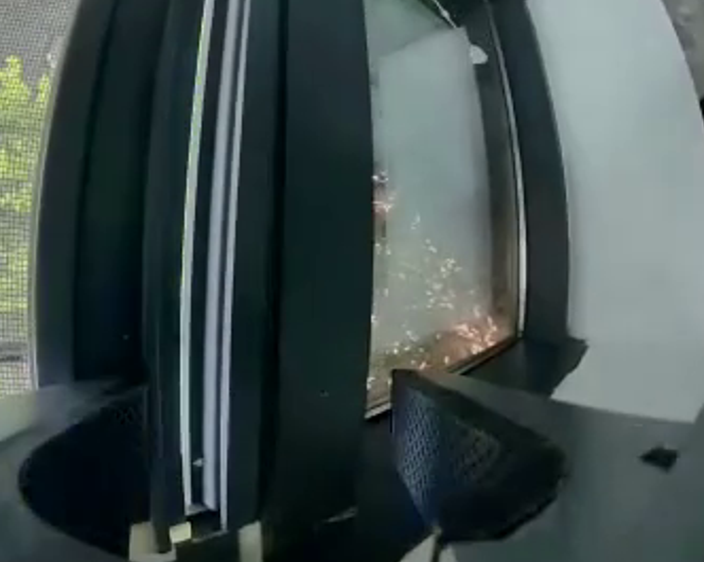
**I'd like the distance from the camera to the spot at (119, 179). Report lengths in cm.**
7.4

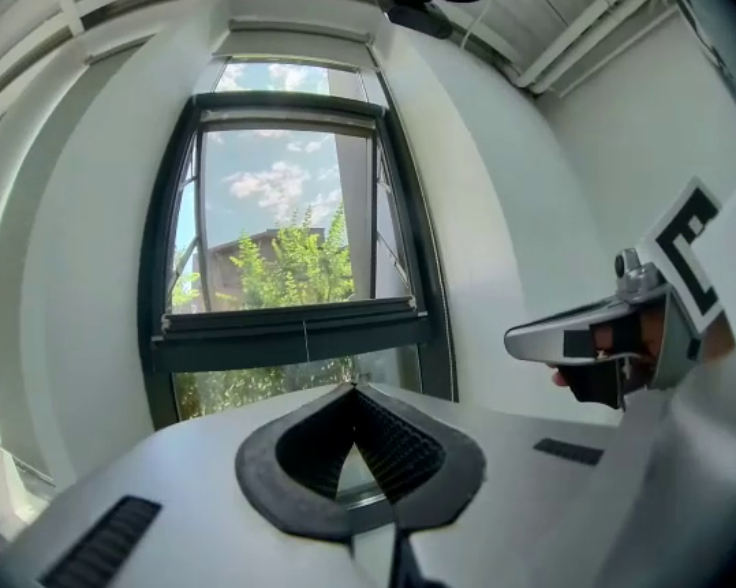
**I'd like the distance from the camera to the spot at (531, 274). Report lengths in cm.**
34.4

